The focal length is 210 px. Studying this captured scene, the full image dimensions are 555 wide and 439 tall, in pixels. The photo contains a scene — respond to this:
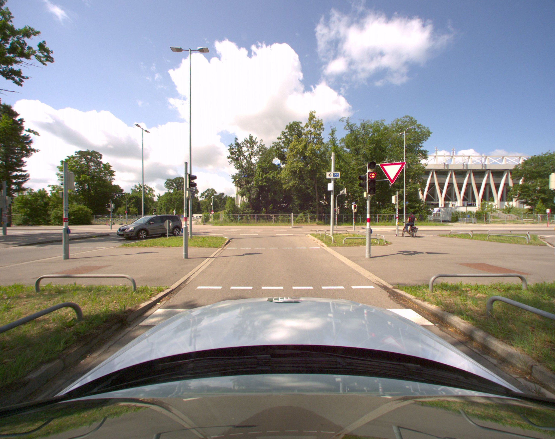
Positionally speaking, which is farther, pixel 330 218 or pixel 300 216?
pixel 330 218

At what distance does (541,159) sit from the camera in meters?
58.1

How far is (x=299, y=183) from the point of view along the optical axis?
3733cm

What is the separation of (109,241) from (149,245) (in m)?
4.44

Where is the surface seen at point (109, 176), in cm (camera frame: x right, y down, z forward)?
(-5499, -1325, 6649)

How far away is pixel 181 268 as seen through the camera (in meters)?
6.19

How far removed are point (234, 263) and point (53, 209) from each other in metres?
54.1

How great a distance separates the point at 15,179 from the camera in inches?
1684

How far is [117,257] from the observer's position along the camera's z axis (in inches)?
307

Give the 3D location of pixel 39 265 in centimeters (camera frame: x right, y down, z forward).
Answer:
(-765, 149, 658)

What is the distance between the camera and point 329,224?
127ft

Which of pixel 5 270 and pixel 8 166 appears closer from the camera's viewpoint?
pixel 5 270

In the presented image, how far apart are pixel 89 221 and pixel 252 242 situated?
4725cm

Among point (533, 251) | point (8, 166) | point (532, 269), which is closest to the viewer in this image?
point (532, 269)

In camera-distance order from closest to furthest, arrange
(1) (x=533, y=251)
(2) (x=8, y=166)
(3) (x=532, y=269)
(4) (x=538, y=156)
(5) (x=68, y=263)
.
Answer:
(3) (x=532, y=269) → (5) (x=68, y=263) → (1) (x=533, y=251) → (2) (x=8, y=166) → (4) (x=538, y=156)

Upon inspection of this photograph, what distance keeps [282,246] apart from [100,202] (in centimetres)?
7546

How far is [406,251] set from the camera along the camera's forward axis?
29.1ft

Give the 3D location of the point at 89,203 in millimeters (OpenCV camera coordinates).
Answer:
(-57899, -4264, 62615)

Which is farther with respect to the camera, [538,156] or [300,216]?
[538,156]

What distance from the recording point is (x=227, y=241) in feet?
40.3

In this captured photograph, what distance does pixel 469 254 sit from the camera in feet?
26.0

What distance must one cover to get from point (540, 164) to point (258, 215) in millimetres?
83144

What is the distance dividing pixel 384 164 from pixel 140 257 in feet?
30.9
